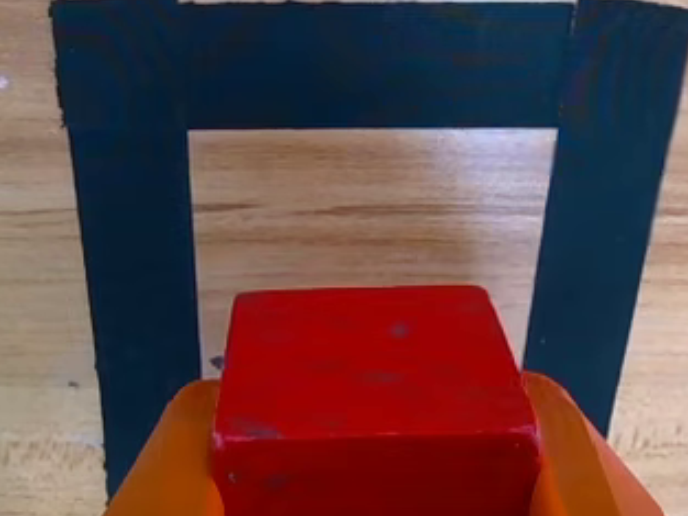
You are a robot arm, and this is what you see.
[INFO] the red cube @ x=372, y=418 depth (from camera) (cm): 11
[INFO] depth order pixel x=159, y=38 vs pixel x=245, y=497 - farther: pixel x=159, y=38
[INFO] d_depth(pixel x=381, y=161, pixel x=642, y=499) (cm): 4
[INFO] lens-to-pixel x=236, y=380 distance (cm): 11
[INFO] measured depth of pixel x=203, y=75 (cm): 14
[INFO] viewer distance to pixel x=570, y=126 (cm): 15
